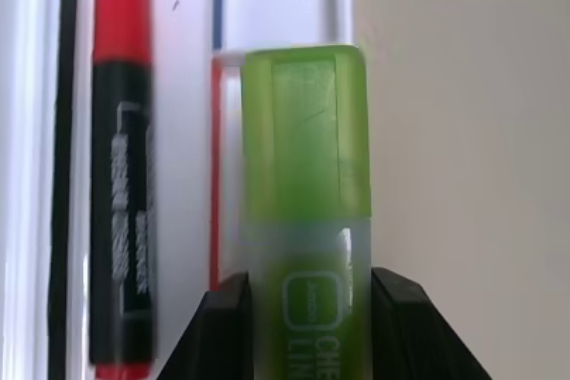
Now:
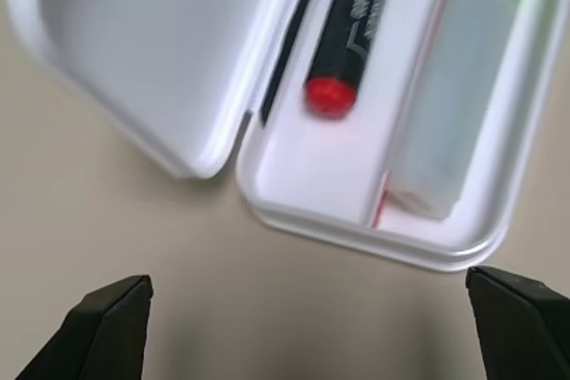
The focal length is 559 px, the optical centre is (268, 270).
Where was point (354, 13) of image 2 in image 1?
[117, 273]
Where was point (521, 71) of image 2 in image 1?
hidden
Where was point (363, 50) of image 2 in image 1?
[142, 310]
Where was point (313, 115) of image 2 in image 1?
out of view
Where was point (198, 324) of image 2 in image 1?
out of view
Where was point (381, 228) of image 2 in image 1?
out of view
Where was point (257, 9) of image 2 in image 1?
[3, 297]
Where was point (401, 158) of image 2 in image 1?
out of view
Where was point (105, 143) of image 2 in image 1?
out of view
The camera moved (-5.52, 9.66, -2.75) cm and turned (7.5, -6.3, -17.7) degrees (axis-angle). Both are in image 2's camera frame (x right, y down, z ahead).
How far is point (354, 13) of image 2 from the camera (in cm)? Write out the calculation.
Match in image 1: (117, 273)
Lens distortion: small
With the camera's turn undone = (117, 273) rotated by (-7.5, 6.3, 17.7) degrees = (175, 309)
Disparity in y = 309 - 13 = 296 px
Pixels from centre = 309 - 270 = 39 px
Depth = (focal length × move down - pixels from centre × move ahead) / disparity = (559 × 9.66 - 39 × (-2.75)) / 296 = (5399.94 - (-107.25)) / 296 = 5507.19 / 296 = 18.6 cm
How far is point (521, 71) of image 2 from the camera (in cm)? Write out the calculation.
Match in image 1: hidden, so can't triangulate
Estimated depth ≈ 18.3 cm
